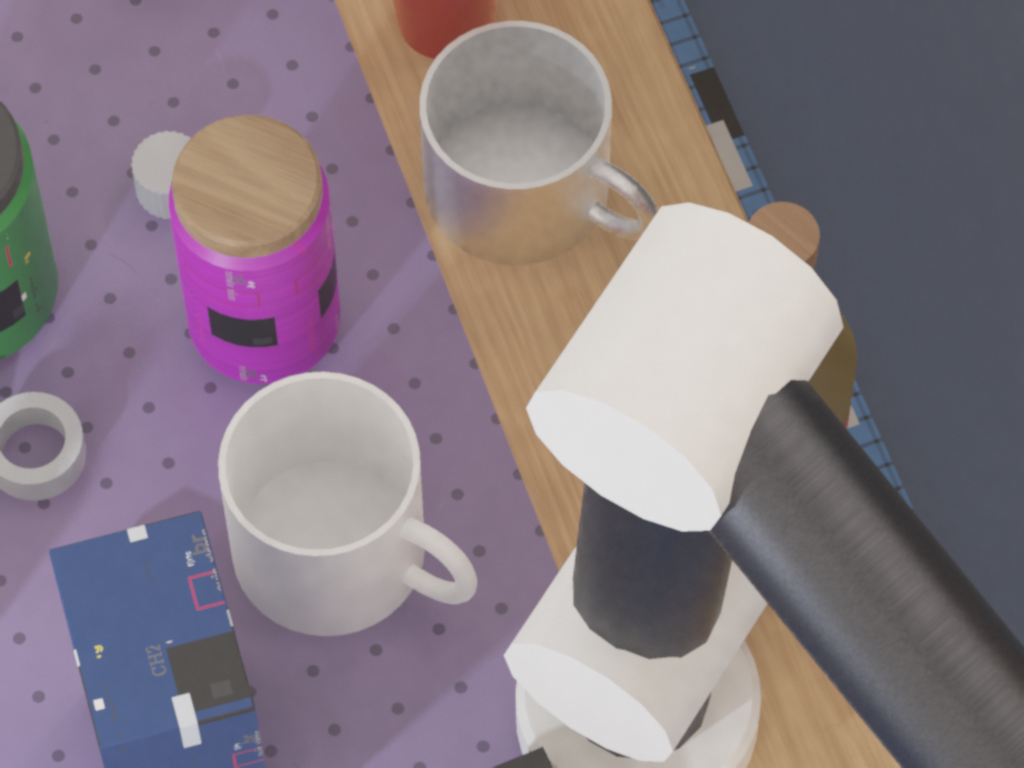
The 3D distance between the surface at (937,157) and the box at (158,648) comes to three feet.
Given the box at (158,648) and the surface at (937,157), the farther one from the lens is the surface at (937,157).
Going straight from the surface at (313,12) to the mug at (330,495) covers one foot.
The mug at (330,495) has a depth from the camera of seven feet.
